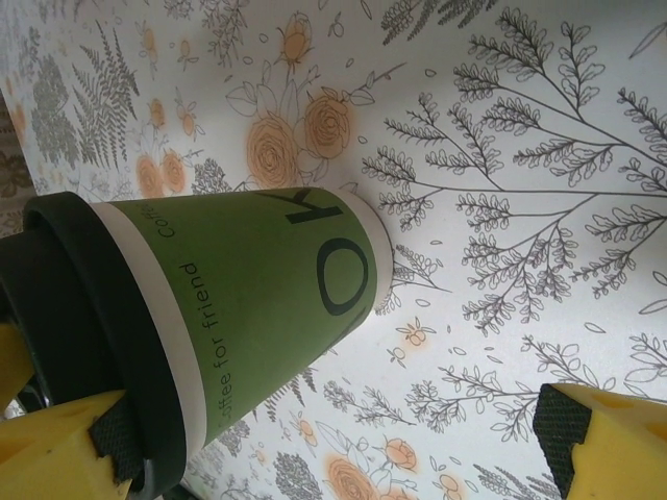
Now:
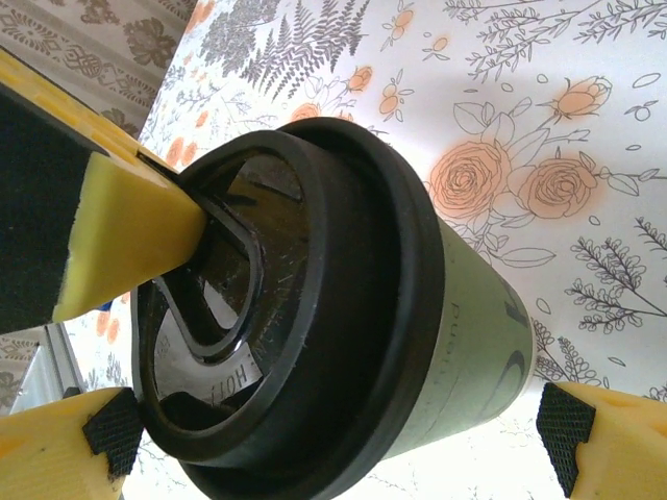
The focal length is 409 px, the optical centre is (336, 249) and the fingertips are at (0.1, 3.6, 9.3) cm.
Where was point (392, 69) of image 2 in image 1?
[170, 91]
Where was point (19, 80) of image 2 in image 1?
out of view
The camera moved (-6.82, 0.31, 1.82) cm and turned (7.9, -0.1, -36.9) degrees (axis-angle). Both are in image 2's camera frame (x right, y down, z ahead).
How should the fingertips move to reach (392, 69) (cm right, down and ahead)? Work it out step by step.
In image 1: (170, 91)
Lens distortion: small
Corrected for the turn = (170, 91) rotated by (-7.9, 0.1, 36.9) degrees = (284, 87)
Shift in x = 284 - 392 = -108 px
Pixels from centre = 284 - 336 = -52 px
Depth = (focal length · move right - pixels from centre · move ahead) / shift = (409 · (-6.82) - (-52) · 1.82) / (-108) = (-2789.38 - (-94.64)) / (-108) = -2694.74 / (-108) = 25.0 cm
Right of the camera = (x - centre x) · depth / focal length = (392 - 336) · 25.0 / 409 = 3.4 cm
Down from the camera = (y - centre y) · depth / focal length = (69 - 249) · 25.0 / 409 = -11.0 cm
From the fingertips = (right, down, depth) - fingertips = (3.4, -11.0, 25.0) - (0.1, 3.6, 9.3) = (3.3, -14.6, 15.7) cm
Between the fingers? no
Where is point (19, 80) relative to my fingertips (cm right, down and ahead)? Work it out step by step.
In image 1: out of view, so can't triangulate
Estimated depth ≈ 7.7 cm
Right of the camera = (x - centre x) · depth / focal length = (19 - 336) · 7.7 / 409 = -6.0 cm
Down from the camera = (y - centre y) · depth / focal length = (80 - 249) · 7.7 / 409 = -3.2 cm
From the fingertips = (right, down, depth) - fingertips = (-6.0, -3.2, 7.7) - (0.1, 3.6, 9.3) = (-6.1, -6.8, -1.6) cm
Between the fingers? no
